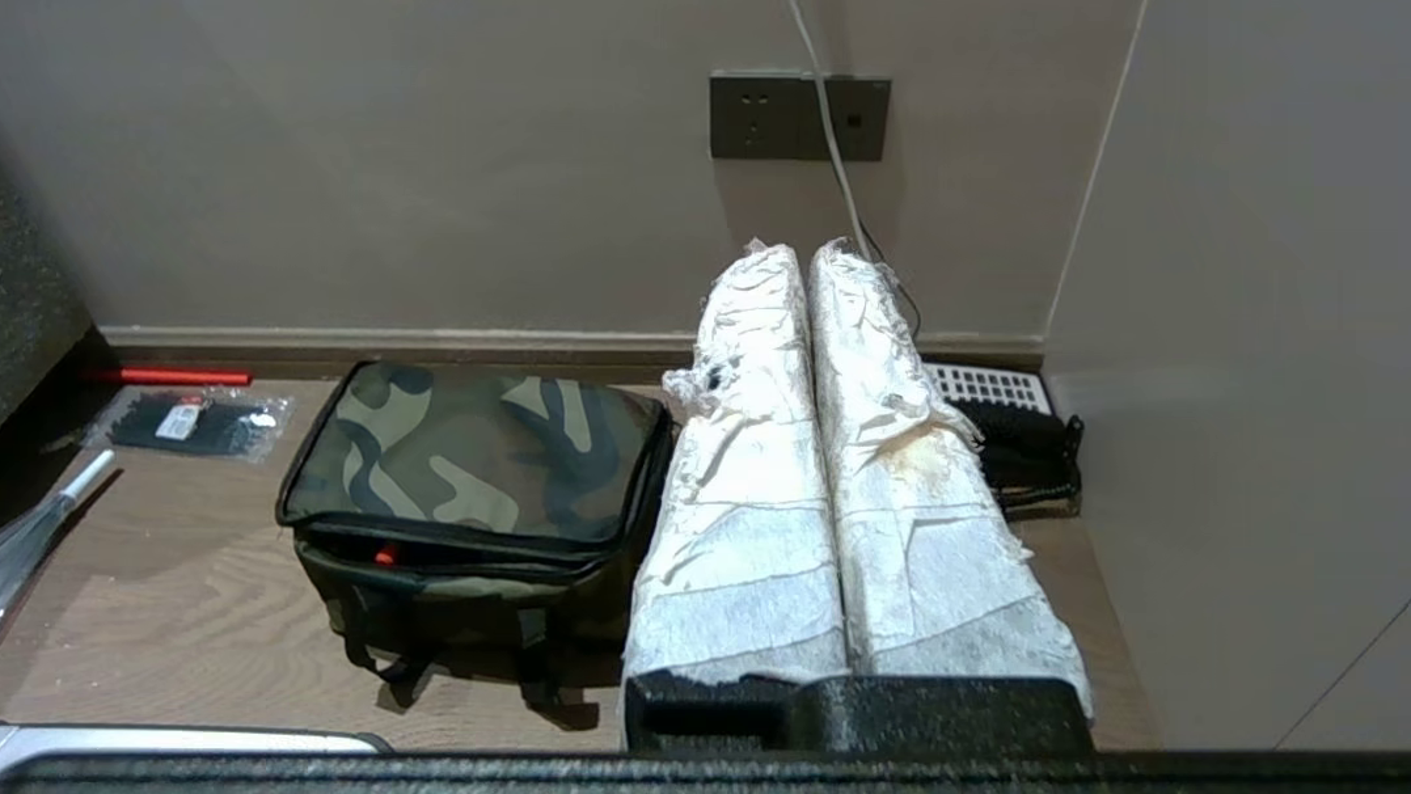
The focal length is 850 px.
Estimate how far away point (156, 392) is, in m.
1.056
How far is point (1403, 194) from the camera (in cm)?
46.5
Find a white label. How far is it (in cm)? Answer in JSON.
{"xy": [177, 425], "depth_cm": 101.6}
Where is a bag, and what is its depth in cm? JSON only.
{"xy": [473, 484], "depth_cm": 73.6}
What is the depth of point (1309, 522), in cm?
54.3
